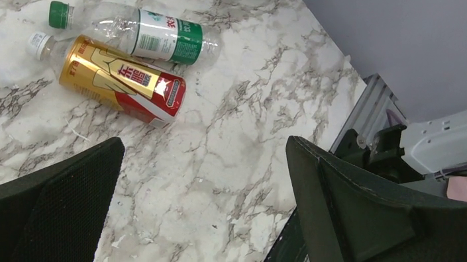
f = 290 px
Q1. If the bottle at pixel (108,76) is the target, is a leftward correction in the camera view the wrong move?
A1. No.

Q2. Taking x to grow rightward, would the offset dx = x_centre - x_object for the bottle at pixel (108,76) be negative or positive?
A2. Positive.

